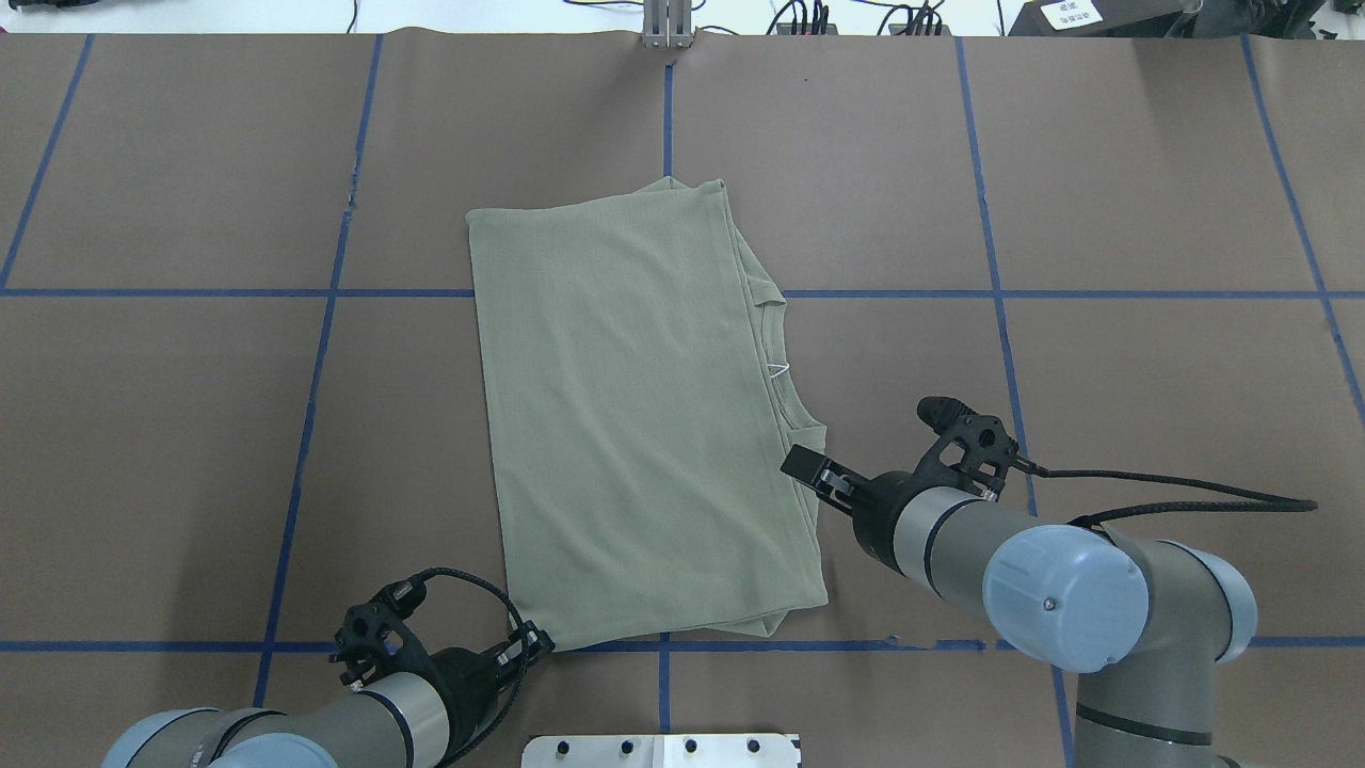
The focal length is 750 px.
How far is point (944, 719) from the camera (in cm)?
73.6
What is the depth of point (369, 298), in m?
0.893
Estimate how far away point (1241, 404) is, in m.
0.858
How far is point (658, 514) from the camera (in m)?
0.791
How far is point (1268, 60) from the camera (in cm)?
103.2
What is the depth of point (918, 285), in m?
0.906
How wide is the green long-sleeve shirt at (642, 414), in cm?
34.1
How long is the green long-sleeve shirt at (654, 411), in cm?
52.8
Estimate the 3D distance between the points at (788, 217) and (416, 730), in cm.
69.1
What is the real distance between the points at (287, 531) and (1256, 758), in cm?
100.8
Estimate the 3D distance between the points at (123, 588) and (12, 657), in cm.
11.2
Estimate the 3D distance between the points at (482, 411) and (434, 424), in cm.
5.4
